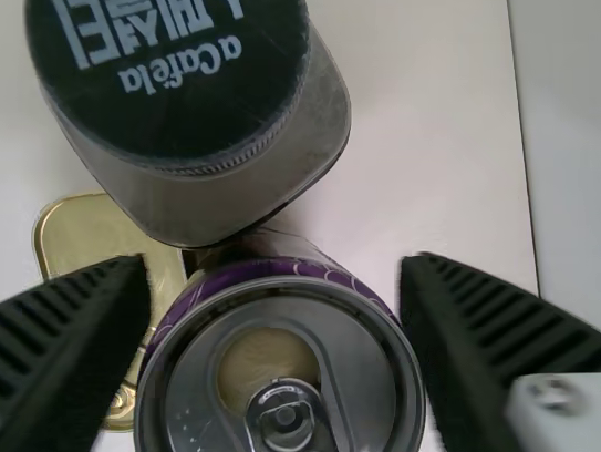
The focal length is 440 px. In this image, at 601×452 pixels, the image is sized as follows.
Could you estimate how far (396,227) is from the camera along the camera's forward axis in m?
0.237

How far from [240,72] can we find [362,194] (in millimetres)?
177

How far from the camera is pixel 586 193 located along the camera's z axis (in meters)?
0.208

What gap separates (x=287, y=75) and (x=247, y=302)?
0.134 ft

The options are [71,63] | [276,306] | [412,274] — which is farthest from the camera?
[412,274]

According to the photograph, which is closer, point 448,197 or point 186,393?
point 186,393

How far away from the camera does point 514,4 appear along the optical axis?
0.233 m

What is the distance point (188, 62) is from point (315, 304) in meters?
0.046

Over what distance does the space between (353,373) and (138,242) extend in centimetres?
12.0

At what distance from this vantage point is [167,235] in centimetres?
10.4

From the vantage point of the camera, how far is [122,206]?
0.103 m

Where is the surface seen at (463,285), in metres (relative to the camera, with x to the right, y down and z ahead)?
(0.036, 0.013, 0.096)

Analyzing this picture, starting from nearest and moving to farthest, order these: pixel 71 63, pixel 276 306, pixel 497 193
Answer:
1. pixel 71 63
2. pixel 276 306
3. pixel 497 193

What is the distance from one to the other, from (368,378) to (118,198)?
6.8cm

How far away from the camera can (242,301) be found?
0.266ft

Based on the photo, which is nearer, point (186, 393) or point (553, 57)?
point (186, 393)

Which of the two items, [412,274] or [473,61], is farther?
[473,61]

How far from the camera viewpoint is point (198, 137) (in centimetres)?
6.3

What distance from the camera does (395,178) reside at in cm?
23.5

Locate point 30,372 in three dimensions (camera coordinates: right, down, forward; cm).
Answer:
(-4.4, 2.4, 7.0)

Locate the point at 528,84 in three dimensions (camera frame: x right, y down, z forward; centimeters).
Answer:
(12.3, -7.6, 23.3)

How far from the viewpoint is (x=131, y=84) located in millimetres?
61

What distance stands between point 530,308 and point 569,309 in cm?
18.1
